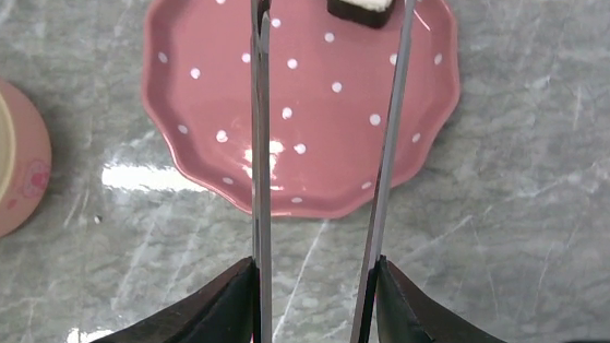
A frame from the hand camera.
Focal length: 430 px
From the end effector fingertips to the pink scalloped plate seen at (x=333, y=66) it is 170mm.
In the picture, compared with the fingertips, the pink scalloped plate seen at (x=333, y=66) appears higher.
